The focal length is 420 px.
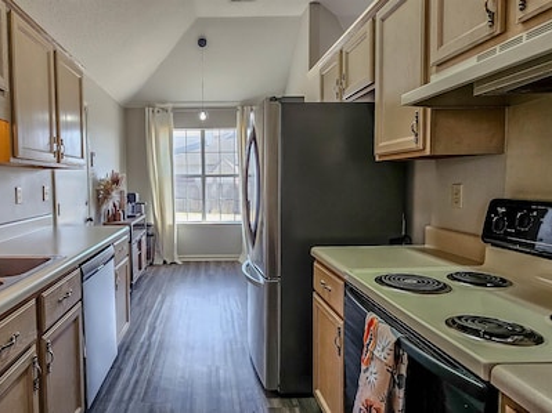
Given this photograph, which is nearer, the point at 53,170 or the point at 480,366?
the point at 480,366

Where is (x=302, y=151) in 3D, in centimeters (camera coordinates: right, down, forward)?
(13, -30, 234)

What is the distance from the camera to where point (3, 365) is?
116cm

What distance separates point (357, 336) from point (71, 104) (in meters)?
2.21

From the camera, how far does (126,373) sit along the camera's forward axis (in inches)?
102

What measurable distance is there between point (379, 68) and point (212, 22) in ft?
10.8

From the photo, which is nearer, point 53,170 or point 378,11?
point 378,11

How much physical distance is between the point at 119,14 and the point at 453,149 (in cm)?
271

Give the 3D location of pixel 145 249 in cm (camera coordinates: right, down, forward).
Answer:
(-174, 57, 546)

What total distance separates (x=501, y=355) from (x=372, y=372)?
19.1 inches

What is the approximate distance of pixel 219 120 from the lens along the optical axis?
20.5 ft

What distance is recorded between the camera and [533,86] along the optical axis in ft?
4.59

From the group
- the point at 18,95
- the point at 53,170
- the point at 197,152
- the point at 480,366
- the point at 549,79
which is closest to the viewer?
the point at 480,366

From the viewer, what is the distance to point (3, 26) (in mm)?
1679

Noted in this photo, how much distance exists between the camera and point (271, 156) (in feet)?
7.69

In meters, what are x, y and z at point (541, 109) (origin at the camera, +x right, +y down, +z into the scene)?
(0.88, -0.33, 1.60)

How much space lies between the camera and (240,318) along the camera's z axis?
3759mm

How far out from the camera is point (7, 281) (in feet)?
4.40

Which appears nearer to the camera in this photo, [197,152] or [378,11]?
[378,11]

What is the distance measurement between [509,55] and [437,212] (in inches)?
47.9

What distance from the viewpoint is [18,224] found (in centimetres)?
247

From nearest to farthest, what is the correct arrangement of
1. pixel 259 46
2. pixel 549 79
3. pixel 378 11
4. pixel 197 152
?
pixel 549 79 → pixel 378 11 → pixel 259 46 → pixel 197 152

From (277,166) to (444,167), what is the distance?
803 mm
